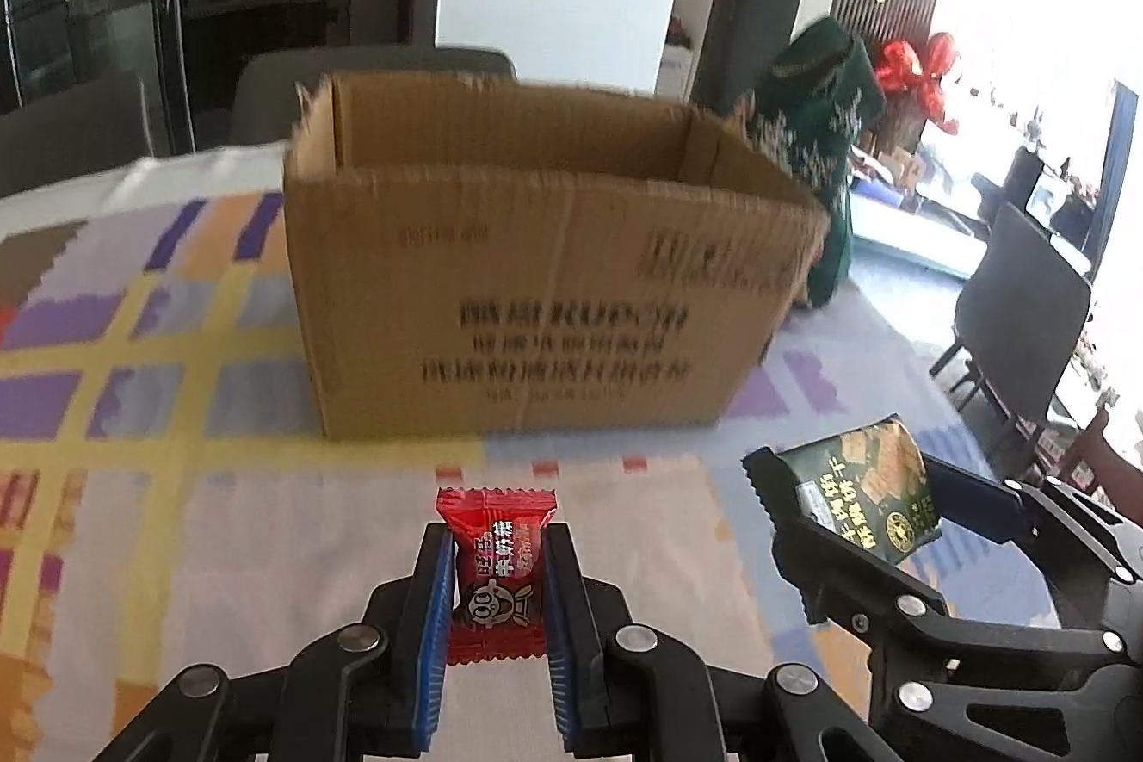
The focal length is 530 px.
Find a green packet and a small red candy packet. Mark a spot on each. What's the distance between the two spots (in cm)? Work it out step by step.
Green packet: at (862, 481), depth ≈ 12.8 cm
Small red candy packet: at (494, 524), depth ≈ 11.7 cm
Difference across the image ≈ 10.8 cm
Depth difference = 12.8 - 11.7 = 1.1 cm
Straight-line distance = √(difference across the image² + depth difference²) = √(10.8² + 1.1²) = 10.9 cm
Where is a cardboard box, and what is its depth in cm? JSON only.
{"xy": [509, 256], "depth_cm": 19.1}
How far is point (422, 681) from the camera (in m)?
0.071
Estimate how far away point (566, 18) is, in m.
1.057
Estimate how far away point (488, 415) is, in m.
0.264
